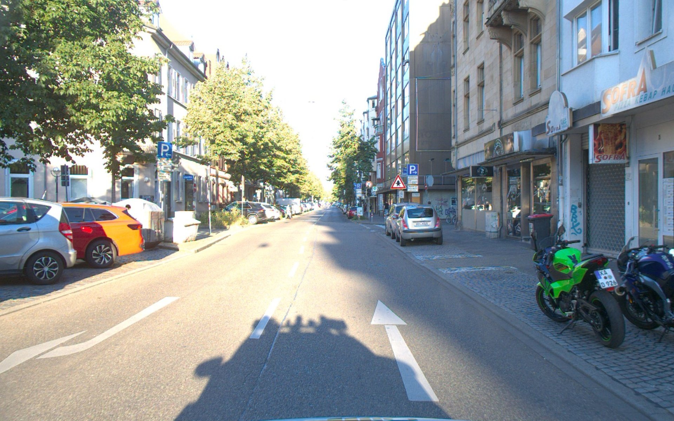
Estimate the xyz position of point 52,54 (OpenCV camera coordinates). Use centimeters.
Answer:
(-678, -340, 1325)

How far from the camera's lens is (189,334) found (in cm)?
680

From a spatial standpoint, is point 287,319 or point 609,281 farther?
point 287,319

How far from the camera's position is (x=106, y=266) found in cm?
1355

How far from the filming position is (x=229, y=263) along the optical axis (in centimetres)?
1533

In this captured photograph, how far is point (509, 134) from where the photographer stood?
22.7 metres

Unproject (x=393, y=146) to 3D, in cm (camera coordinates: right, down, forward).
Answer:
(612, -699, 6815)

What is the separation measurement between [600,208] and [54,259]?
14406 mm

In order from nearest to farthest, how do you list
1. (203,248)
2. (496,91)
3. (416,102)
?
(203,248) → (496,91) → (416,102)

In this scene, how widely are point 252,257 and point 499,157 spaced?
9.72 metres

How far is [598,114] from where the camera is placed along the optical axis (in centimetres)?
1301

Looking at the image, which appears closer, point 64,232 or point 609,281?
point 609,281

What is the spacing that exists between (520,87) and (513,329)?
53.4ft

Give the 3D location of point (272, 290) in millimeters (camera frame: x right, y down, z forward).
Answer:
(-1297, 1465, 10452)

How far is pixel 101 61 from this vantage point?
13897 millimetres

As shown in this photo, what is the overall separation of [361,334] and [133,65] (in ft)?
35.7

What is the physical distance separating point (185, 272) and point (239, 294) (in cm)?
373

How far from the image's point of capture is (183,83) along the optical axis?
48.0m

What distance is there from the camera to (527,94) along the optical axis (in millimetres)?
20598

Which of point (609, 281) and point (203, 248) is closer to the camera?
point (609, 281)

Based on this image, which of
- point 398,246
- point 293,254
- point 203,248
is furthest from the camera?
point 398,246

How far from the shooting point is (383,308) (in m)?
8.79

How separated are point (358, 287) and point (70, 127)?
403 inches
